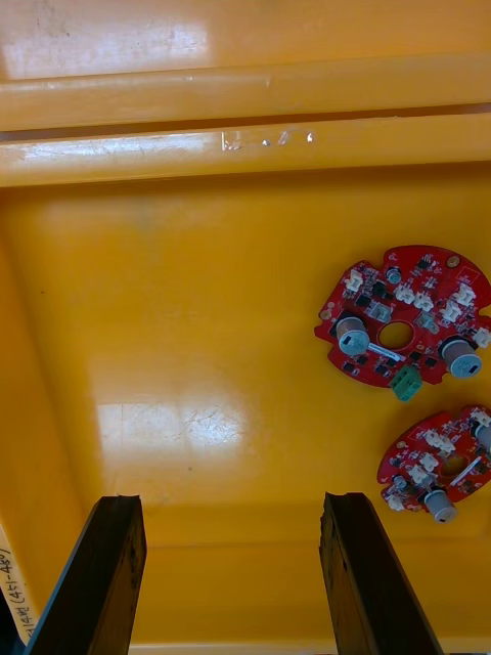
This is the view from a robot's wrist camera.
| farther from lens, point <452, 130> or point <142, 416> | point <142, 416> |
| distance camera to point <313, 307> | 228 mm |
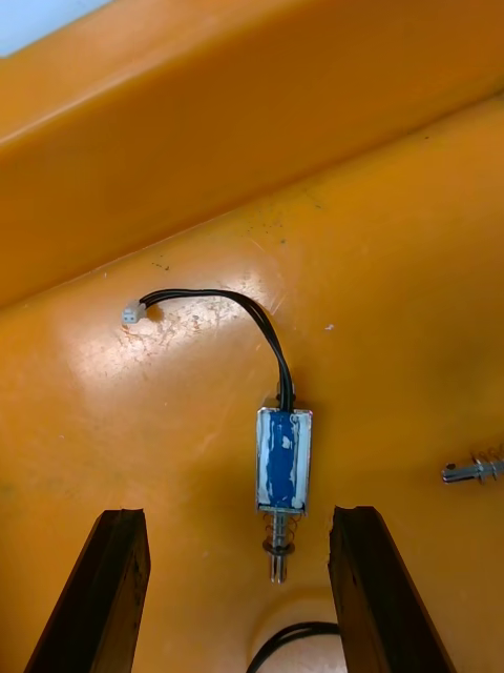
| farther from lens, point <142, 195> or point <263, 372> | point <263, 372> |
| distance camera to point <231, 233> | 130 mm |
